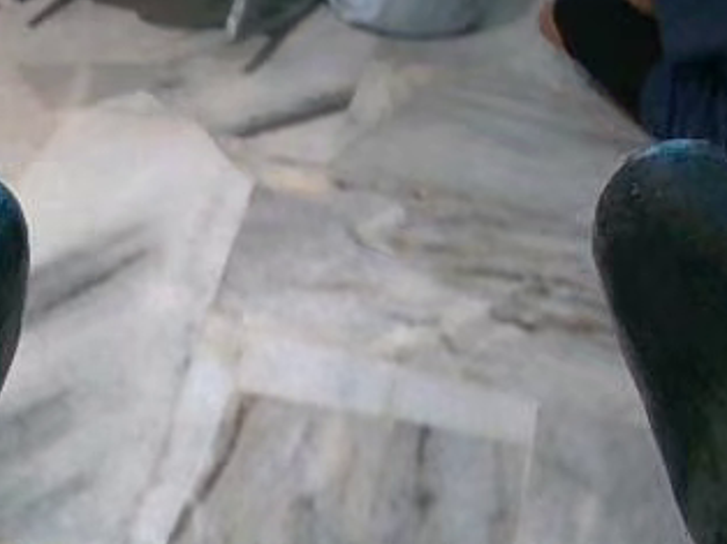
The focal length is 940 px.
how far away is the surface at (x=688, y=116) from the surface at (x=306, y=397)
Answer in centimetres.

about 63.4 cm

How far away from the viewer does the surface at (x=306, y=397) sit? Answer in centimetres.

about 101.5 cm

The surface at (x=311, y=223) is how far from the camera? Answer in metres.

about 1.201 m

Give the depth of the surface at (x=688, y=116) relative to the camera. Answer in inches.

about 49.8 in

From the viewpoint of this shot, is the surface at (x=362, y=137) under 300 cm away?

yep

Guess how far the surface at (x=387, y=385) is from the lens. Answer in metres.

about 1.032 m

